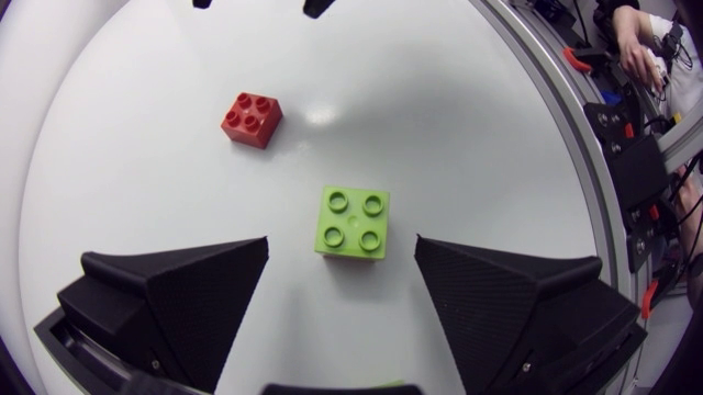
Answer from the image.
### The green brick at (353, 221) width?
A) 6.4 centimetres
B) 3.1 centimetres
B)

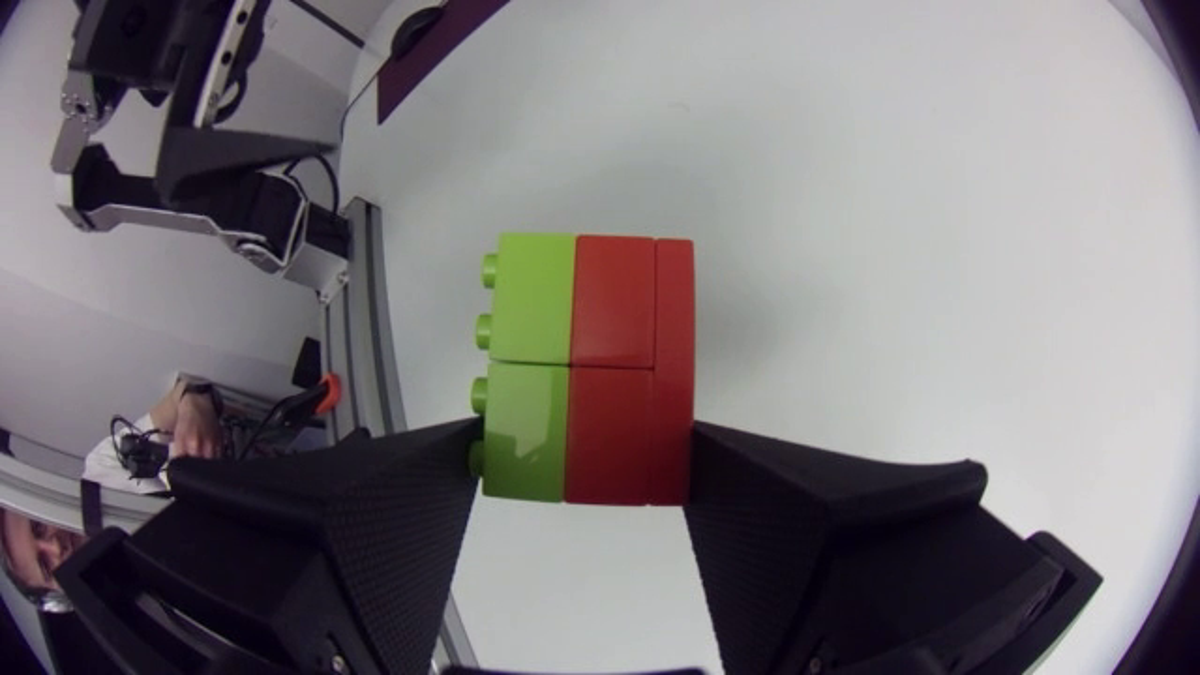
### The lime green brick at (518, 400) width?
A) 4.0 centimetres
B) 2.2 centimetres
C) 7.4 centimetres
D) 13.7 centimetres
B)

